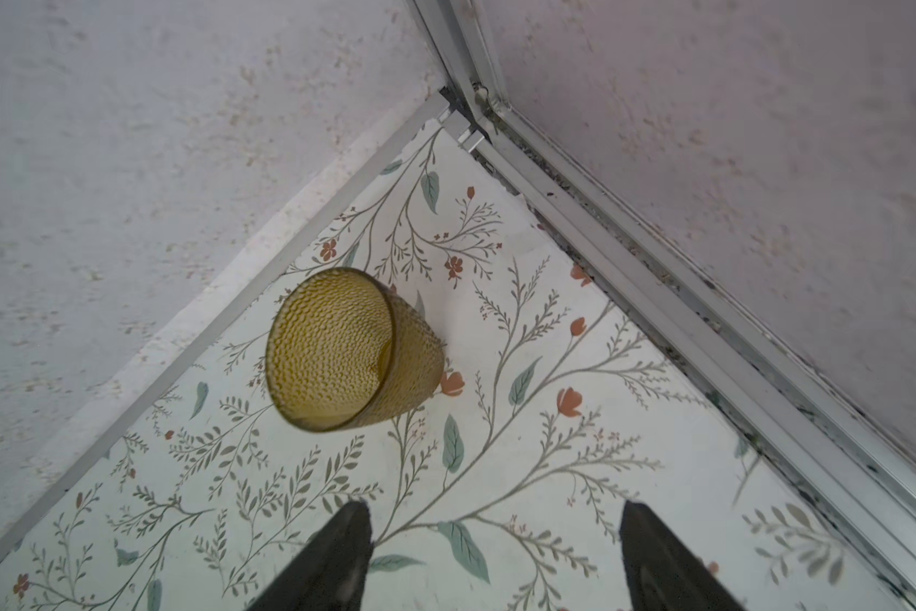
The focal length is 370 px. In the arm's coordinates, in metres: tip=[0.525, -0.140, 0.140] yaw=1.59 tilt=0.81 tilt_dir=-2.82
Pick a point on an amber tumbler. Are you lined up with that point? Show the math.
Amber tumbler: at (353, 357)
Spot straight below the gripper: (557, 474)
Gap right in the picture ~ -0.116 m
Gap up in the picture ~ 0.062 m
Picture right, in the arm's axes = (cos(yaw), sin(yaw)) = (cos(1.59), sin(1.59)) = (-0.019, 1.000)
Picture up, in the arm's axes = (-sin(yaw), cos(yaw)) = (-1.000, -0.019)
Move = gap right * picture right + gap up * picture up = -0.116 * (-0.019, 1.000) + 0.062 * (-1.000, -0.019) = (-0.060, -0.117) m
New position = tip + move = (0.525, -0.140) + (-0.060, -0.117) = (0.465, -0.257) m
Length of the move = sqrt((-0.060)**2 + (-0.117)**2) = 0.131 m
Lined up (within 0.02 m)? 0.131 >= 0.02, so no
